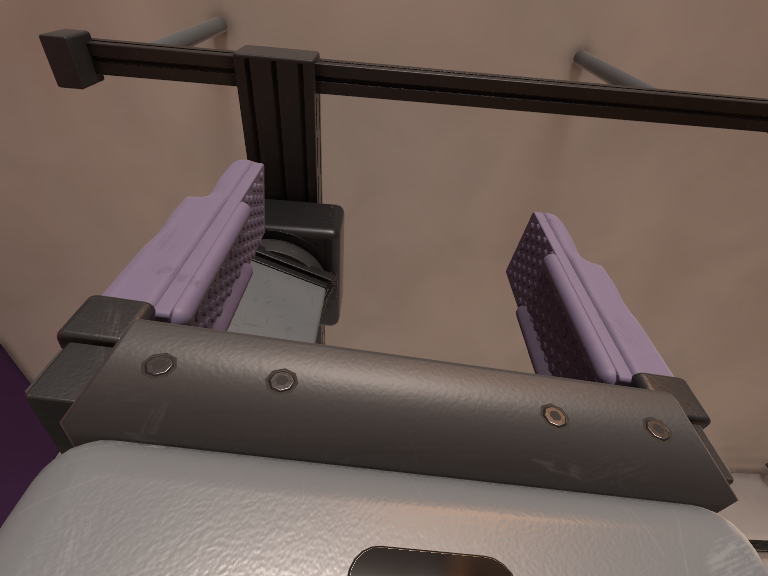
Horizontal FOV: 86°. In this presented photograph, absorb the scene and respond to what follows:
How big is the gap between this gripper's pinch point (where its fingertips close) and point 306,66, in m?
0.571

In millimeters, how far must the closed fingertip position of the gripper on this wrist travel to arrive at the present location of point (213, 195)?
63

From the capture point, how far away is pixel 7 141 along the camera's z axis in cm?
115.3

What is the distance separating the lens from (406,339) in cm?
163.6

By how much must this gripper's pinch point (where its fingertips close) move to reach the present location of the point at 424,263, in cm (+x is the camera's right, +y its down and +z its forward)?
(13.4, -5.9, 124.7)

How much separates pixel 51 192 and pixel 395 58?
3.629 ft

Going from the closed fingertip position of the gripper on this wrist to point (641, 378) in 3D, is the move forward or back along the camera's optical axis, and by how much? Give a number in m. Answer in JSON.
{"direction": "back", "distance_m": 0.063}

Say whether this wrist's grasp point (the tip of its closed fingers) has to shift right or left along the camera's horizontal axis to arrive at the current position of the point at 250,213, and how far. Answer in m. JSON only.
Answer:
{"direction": "left", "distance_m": 0.043}

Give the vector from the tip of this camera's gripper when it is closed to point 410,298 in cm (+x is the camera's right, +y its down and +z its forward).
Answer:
(9.3, 6.3, 134.8)

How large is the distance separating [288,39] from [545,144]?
0.721 m

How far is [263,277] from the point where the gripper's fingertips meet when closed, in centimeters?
50.8

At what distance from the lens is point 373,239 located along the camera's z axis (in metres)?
1.340

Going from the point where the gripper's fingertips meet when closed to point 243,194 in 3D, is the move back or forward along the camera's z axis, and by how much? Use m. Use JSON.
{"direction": "back", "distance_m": 0.031}

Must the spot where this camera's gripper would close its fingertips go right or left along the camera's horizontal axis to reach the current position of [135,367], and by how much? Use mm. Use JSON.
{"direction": "left", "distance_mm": 40}

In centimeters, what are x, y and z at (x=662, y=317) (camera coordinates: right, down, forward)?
(104.6, 11.1, 153.9)

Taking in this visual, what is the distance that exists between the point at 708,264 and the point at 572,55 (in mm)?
889

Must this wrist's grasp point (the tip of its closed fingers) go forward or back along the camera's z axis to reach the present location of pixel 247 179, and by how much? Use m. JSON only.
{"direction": "back", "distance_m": 0.024}

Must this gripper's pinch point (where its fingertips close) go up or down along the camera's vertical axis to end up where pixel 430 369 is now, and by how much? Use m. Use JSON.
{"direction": "down", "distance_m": 0.038}

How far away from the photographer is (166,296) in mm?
84

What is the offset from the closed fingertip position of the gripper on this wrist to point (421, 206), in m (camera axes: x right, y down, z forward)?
(0.111, -0.226, 1.110)
